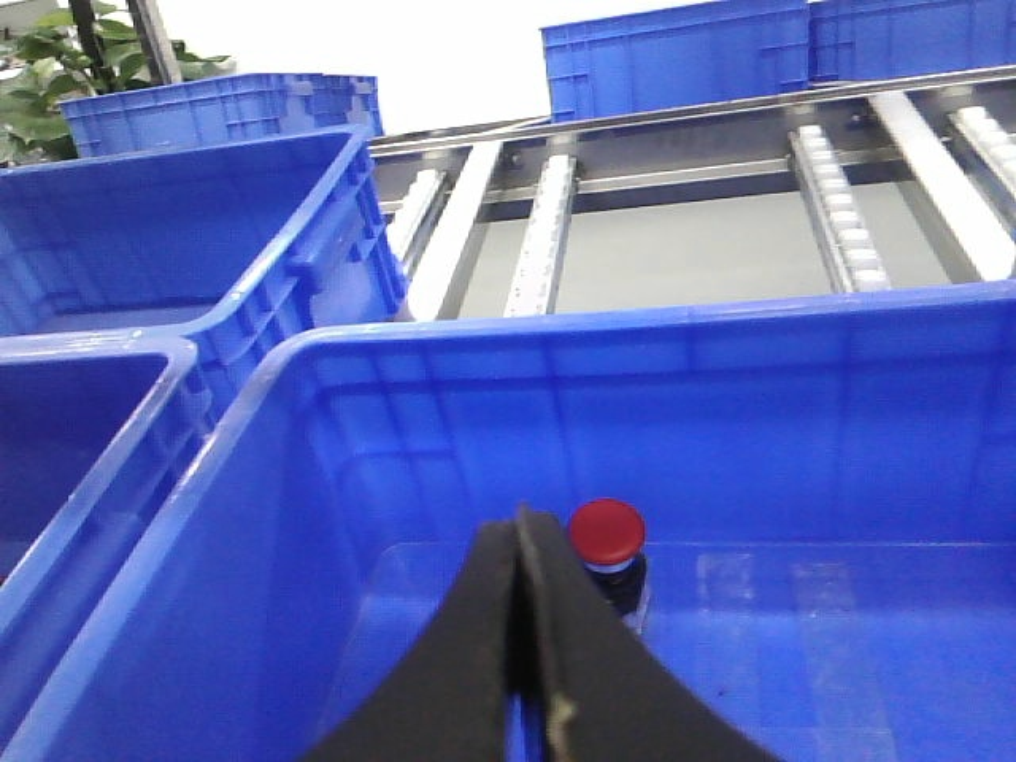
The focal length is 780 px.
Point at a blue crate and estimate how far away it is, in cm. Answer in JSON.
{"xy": [732, 48], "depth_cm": 129.3}
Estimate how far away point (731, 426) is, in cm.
39.9
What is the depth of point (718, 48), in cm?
129.7
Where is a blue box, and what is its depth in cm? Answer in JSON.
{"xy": [245, 107], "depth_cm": 146.1}
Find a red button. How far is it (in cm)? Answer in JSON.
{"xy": [605, 527], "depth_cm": 38.3}
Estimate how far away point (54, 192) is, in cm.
77.6
